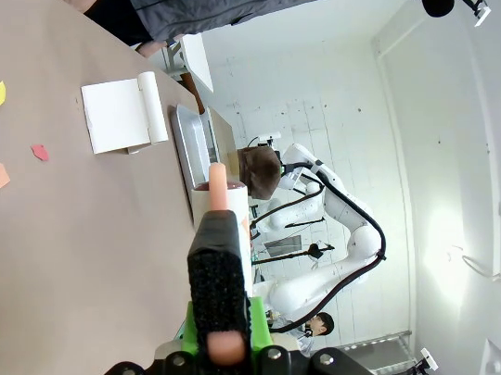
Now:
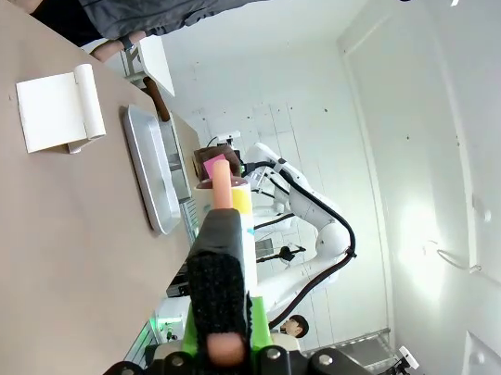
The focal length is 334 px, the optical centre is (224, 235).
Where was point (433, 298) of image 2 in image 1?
[455, 303]
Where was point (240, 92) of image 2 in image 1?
[275, 88]
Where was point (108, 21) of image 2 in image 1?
[160, 25]
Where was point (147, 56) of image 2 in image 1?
[189, 53]
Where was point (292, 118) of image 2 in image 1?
[326, 117]
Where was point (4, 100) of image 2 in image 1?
[72, 103]
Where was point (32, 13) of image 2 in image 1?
[85, 12]
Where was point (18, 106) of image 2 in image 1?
[84, 109]
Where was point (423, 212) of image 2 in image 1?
[451, 217]
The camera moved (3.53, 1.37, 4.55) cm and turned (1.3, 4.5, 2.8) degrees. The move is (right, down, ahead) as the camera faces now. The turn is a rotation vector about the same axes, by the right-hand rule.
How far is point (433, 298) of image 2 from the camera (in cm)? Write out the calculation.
Same point in image 1: (455, 303)
Lens distortion: too large to triangulate
Estimated depth ≈ 272.2 cm
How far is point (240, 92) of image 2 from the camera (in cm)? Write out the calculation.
Same point in image 1: (275, 88)
Lens distortion: too large to triangulate
Estimated depth ≈ 382.5 cm
